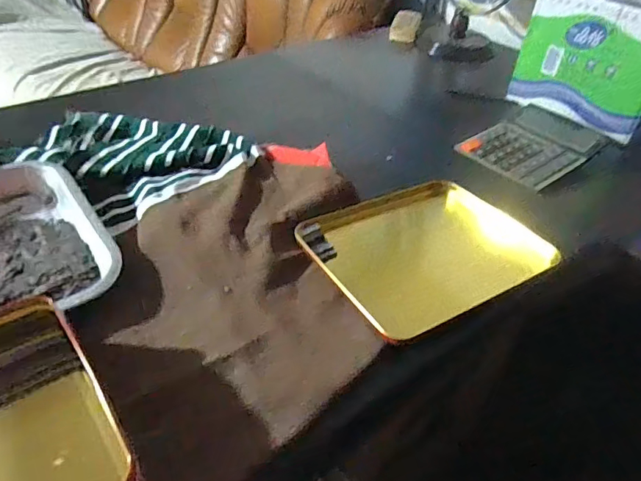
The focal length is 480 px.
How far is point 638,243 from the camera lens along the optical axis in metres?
0.79

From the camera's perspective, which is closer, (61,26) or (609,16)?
(609,16)

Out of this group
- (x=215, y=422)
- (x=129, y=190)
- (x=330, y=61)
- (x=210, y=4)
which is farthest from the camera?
(x=210, y=4)

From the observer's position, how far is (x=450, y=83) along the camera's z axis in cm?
115.1

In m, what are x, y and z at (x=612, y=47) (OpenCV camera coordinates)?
(0.474, -0.313, 0.783)

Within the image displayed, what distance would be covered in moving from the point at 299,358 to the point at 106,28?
2.26 m

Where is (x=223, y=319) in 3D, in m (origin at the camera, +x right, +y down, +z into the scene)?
(-0.091, 0.075, 0.455)

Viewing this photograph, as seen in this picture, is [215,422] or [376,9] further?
[376,9]

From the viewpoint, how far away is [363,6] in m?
1.26

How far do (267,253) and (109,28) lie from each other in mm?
2099

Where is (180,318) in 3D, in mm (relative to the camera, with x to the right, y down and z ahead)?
(-131, 73, 452)

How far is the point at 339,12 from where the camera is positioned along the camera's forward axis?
1.26 m

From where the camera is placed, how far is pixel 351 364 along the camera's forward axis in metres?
0.42

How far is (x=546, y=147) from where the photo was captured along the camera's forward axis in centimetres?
76.6

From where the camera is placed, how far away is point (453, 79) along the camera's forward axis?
115.1 centimetres

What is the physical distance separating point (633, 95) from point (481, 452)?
2.082ft

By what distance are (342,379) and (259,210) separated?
0.24 metres

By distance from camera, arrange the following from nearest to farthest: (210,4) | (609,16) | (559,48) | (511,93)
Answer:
(609,16)
(559,48)
(511,93)
(210,4)

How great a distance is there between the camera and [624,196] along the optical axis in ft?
2.57

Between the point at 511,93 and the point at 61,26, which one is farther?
the point at 61,26

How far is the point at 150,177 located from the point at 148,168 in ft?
0.04

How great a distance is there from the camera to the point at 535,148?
76.2 cm

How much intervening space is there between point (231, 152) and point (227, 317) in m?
0.28
